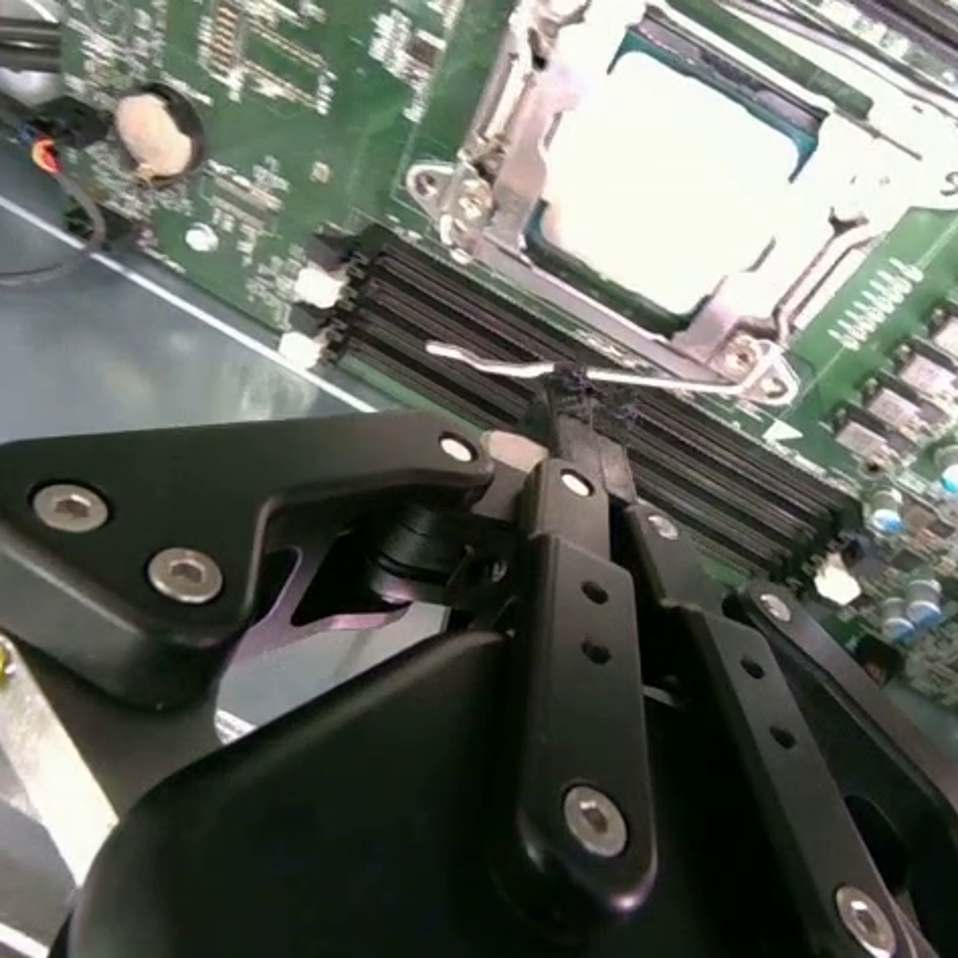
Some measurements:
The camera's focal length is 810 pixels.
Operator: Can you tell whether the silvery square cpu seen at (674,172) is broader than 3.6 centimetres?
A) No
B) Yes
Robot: B) Yes
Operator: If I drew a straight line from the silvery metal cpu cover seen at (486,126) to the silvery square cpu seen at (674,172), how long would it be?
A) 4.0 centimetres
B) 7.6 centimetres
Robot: A) 4.0 centimetres
